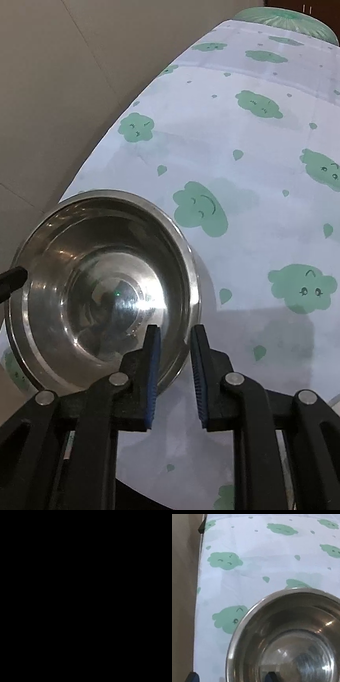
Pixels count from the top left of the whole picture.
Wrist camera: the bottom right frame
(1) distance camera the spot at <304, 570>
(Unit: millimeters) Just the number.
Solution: 275
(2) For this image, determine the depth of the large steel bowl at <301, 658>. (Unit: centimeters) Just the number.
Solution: 17.6
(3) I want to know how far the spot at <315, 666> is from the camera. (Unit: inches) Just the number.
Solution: 6.8
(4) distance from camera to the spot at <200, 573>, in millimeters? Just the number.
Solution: 272
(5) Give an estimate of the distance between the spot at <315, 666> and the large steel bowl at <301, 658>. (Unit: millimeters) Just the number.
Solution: 22
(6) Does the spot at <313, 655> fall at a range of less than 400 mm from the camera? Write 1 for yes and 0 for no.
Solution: 1
